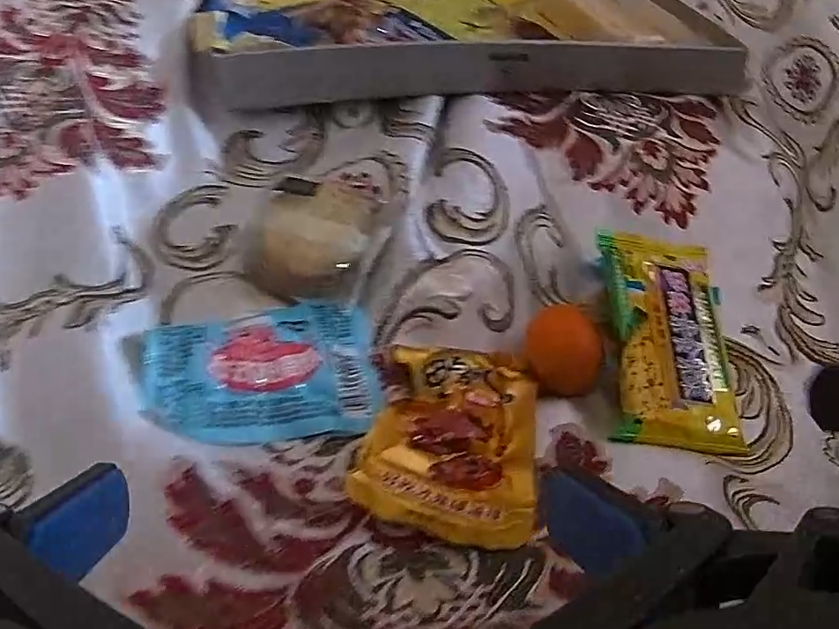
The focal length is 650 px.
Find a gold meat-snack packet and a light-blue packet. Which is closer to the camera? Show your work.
Gold meat-snack packet: at (442, 464), depth ≈ 21.9 cm
Light-blue packet: at (285, 373), depth ≈ 24.9 cm
Depths: 21.9 < 24.9
Closer: gold meat-snack packet
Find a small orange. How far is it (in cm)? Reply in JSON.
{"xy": [560, 341], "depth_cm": 25.1}
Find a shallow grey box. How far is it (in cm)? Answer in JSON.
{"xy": [310, 75], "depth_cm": 34.9}
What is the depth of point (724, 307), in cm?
28.7
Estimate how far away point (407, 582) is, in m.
0.183
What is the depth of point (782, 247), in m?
0.313
